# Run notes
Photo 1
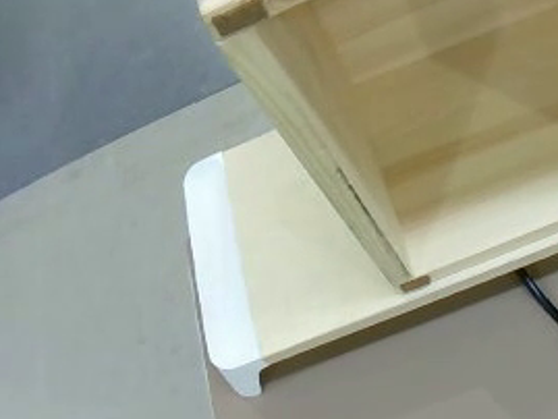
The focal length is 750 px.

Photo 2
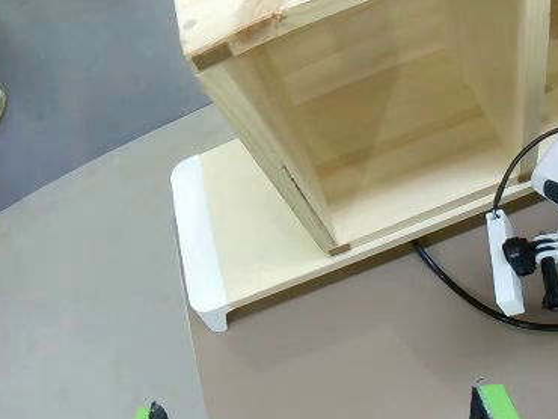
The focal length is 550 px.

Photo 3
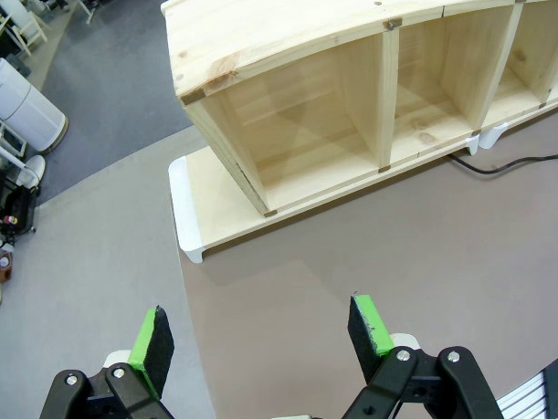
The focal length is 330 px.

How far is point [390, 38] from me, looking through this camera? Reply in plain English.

Around 0.28 m.

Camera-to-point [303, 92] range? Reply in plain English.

Its depth is about 0.55 m.

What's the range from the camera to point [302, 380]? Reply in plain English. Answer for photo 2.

Approximately 0.52 m.

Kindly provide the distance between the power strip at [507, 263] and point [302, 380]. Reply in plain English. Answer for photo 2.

They're about 0.26 m apart.

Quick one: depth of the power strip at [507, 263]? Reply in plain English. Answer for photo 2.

0.34 m from the camera.

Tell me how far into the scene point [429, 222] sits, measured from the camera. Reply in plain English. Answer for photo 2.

Depth: 0.49 m.

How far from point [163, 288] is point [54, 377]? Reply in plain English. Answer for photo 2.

Around 0.51 m, point to point.

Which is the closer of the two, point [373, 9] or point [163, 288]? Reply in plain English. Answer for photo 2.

Pretty sure it's point [373, 9].

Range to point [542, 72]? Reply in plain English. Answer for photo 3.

Around 0.43 m.

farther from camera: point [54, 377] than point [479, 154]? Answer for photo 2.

yes

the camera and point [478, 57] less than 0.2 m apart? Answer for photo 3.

no

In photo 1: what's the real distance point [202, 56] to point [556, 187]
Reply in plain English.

approx 1.77 m

